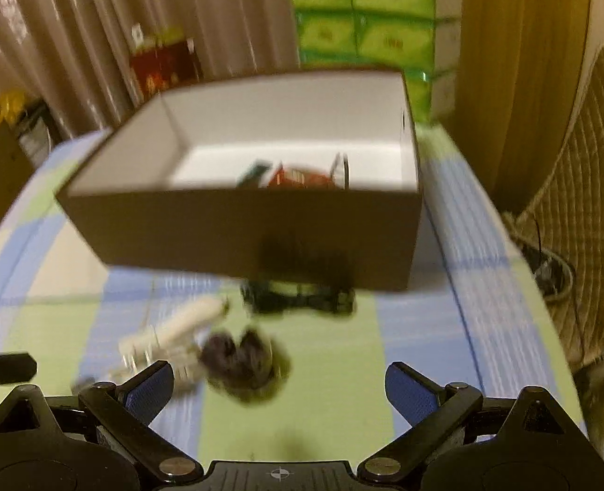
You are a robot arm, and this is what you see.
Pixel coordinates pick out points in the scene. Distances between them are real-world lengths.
- What is the Euclidean distance between point (409, 359) and point (77, 369)?
- about 12.4 in
- How far is point (212, 5) from point (460, 31)?
- about 45.3 in
- At what distance from the camera does point (409, 359) appear?
- about 10.2 in
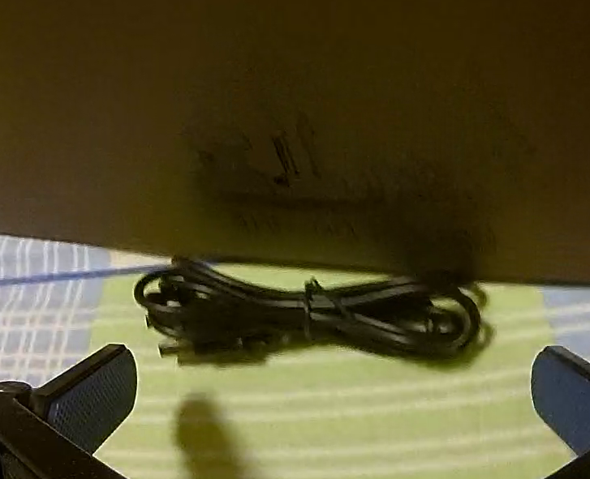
- What is the Euclidean distance between point (474, 332) and point (25, 43)?
- about 5.4 in
- How far is point (319, 81) from point (94, 397)?
- about 3.1 in
- At what distance from the camera does point (25, 43) appear?
- about 5.3 in
